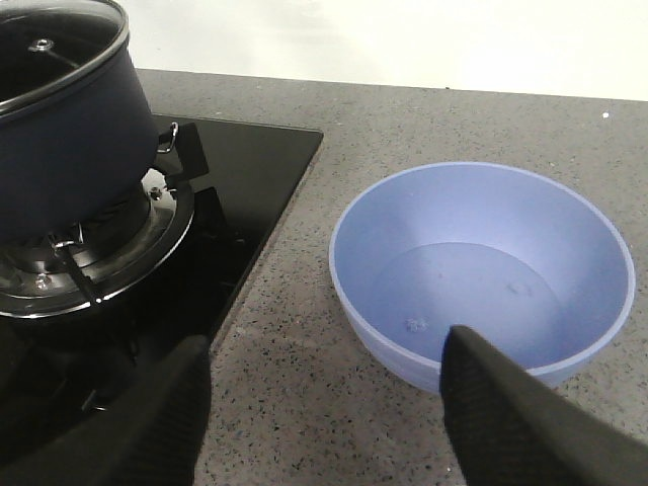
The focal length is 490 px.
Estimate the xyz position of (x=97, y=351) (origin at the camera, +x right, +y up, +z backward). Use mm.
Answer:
(-143, -74, -311)

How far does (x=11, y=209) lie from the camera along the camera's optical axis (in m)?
0.282

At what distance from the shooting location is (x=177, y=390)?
90 mm

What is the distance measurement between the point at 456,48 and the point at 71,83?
0.363 m

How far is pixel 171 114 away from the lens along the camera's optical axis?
20.66 inches

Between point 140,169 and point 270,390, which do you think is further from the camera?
point 140,169

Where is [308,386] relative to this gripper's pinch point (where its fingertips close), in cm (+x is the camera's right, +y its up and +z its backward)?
(-1.2, -5.7, -16.9)

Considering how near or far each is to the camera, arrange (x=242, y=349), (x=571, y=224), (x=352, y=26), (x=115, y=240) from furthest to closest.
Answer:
(x=352, y=26) > (x=115, y=240) > (x=242, y=349) > (x=571, y=224)

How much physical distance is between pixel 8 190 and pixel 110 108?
0.235 ft

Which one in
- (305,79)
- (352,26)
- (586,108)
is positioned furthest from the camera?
(305,79)

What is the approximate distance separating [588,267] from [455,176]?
9.1 centimetres

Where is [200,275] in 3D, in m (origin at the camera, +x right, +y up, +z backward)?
(-0.089, -0.031, -0.349)

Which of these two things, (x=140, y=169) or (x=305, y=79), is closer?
(x=140, y=169)

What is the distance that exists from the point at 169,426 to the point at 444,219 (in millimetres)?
265

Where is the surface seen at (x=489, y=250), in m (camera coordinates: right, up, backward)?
(0.107, -0.012, -0.329)

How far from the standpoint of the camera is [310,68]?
54.8 centimetres

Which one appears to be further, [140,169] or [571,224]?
[140,169]

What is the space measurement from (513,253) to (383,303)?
0.092 metres

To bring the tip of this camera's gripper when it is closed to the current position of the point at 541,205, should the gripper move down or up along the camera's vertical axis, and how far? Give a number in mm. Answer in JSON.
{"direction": "up", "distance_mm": 48}

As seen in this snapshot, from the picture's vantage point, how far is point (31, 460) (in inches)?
2.66

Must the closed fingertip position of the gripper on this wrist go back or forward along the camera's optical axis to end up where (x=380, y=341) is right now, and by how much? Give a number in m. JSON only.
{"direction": "forward", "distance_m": 0.102}

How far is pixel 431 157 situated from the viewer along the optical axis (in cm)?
43.4

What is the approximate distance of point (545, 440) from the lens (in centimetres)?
6.9

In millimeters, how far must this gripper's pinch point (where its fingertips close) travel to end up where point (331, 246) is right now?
147

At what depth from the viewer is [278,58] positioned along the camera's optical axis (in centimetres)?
54.9

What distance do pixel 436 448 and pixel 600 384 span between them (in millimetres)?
98

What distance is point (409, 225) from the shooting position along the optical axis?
0.323 metres
